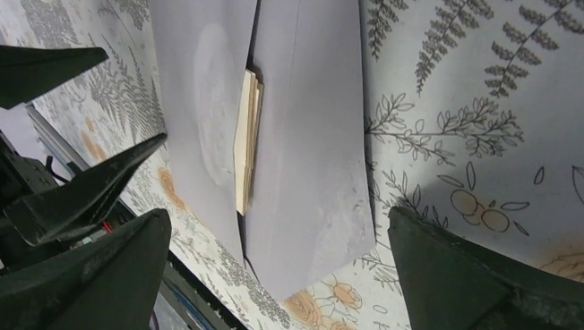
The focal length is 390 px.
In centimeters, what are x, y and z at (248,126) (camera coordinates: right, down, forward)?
(-2.1, -1.8, 18.6)

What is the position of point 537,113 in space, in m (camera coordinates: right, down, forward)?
(0.063, -0.013, 0.100)

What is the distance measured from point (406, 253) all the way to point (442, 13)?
75mm

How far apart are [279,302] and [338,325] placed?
2.32 inches

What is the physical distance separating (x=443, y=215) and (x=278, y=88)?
0.276 ft

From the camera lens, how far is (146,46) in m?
0.24

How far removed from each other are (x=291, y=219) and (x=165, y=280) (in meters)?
0.35

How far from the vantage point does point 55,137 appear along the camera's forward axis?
62.8 cm

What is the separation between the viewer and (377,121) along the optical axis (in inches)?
5.44

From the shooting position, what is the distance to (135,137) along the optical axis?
33.3 cm

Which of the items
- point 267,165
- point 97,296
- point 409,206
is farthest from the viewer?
point 267,165

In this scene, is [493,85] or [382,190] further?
[382,190]

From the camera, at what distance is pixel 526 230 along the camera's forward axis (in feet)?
0.38

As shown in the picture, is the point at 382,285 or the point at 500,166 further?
the point at 382,285

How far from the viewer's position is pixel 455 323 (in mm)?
94

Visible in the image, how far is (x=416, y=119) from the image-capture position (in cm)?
12.7

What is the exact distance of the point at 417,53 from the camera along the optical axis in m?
0.12

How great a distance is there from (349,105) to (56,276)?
106 millimetres

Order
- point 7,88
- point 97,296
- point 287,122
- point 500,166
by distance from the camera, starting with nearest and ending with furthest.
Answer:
point 97,296
point 500,166
point 287,122
point 7,88

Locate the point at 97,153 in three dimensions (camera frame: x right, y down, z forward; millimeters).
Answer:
(-235, -14, 459)

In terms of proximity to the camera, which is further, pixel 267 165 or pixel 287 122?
pixel 267 165

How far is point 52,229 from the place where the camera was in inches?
7.13

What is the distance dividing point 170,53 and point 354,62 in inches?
5.14
